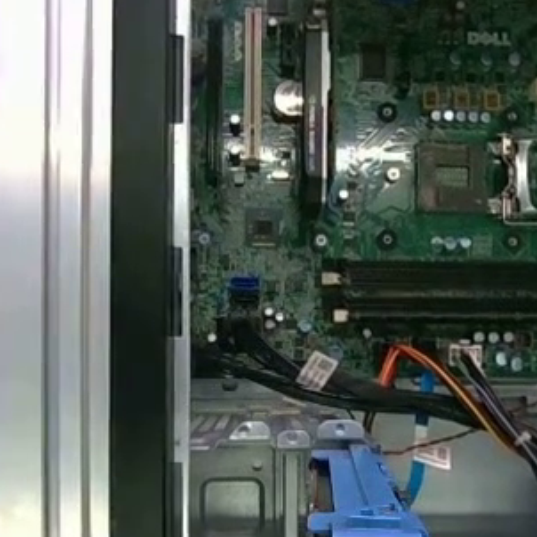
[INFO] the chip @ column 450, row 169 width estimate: 4 cm
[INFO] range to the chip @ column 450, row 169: 42 cm
